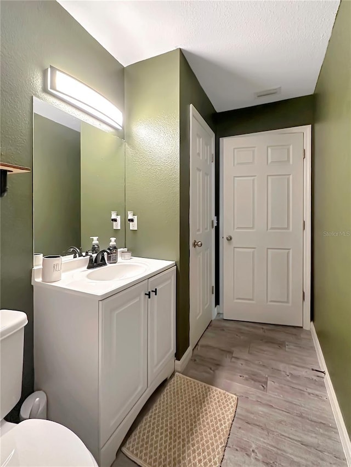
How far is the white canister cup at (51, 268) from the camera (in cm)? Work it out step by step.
Endpoints: (51, 255), (51, 282)
Physical size: about 14.2 cm
Size in the image = 282 - 255 = 27 px
Focal length: about 230 px
Depth = focal length * physical size / size in the image = 230 * 14.2 / 27 = 121.0 cm
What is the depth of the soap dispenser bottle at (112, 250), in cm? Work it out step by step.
Endpoints: (113, 237), (112, 263)
Physical size: about 19.6 cm
Size in the image = sqrt((113 - 112)^2 + (263 - 237)^2) = 26 px
Depth = focal length * physical size / size in the image = 230 * 19.6 / 26 = 173.4 cm
